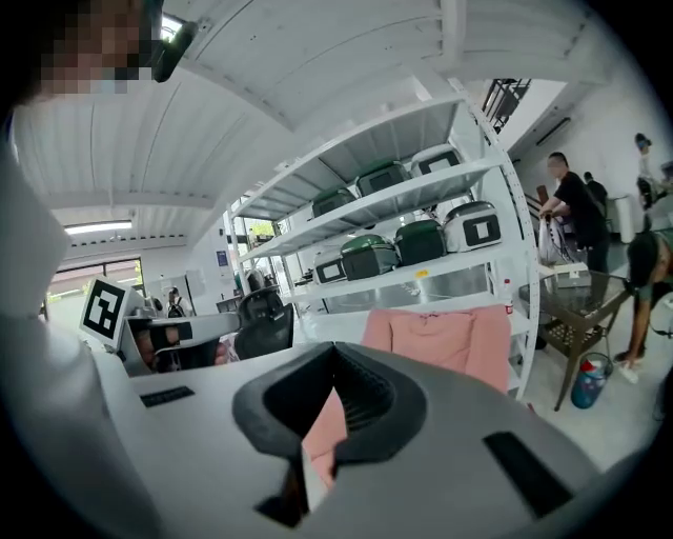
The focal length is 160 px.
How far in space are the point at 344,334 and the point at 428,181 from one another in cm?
112.7

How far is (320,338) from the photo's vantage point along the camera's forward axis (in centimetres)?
122.6

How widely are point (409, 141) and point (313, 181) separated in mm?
778

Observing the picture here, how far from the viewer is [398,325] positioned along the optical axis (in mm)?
702

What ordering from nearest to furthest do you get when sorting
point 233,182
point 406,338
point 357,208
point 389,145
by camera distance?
point 406,338 < point 357,208 < point 389,145 < point 233,182

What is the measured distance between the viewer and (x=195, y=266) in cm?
312.2

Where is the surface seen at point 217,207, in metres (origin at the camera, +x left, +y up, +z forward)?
(2.074, 1.001, 2.249)

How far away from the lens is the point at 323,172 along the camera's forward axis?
42.73 inches

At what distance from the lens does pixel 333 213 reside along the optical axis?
0.83 m

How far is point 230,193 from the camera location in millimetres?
2063

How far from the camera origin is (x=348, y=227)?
1330mm

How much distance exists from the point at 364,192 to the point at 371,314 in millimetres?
680

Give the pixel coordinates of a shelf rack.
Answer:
[521,306]

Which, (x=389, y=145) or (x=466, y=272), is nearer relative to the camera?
(x=389, y=145)

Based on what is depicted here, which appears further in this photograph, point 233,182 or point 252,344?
point 233,182

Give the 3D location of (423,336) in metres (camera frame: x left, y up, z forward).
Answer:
(-0.359, -0.296, 0.592)

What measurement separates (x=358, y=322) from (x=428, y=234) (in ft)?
2.91

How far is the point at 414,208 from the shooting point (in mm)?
1137
